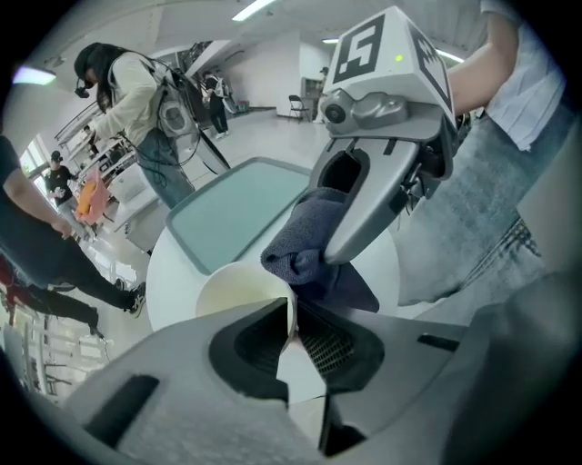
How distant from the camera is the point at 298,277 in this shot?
87 millimetres

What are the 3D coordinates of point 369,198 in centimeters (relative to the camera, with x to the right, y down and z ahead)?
(4.7, -2.0, 7.3)

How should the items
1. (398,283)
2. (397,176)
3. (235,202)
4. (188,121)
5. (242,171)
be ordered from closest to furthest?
(397,176) < (398,283) < (235,202) < (242,171) < (188,121)

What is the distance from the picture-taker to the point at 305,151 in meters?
2.112

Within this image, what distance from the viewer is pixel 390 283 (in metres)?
0.173

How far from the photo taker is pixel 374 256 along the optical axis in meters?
0.201

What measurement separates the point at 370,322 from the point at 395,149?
10.1cm

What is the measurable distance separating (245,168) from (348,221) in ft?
1.280

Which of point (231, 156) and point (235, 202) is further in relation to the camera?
point (231, 156)

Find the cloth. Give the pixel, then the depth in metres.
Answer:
(308, 244), 0.091 metres

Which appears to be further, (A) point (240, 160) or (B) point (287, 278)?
(A) point (240, 160)

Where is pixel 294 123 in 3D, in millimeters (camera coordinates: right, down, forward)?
(96, -2952, 3158)

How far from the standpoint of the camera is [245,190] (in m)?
0.313

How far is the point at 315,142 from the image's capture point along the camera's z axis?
236.5 cm

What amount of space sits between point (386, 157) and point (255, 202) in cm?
25.3

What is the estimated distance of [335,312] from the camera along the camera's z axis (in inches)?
3.07

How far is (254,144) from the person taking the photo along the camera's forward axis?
7.563 feet

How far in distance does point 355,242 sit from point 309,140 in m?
2.997
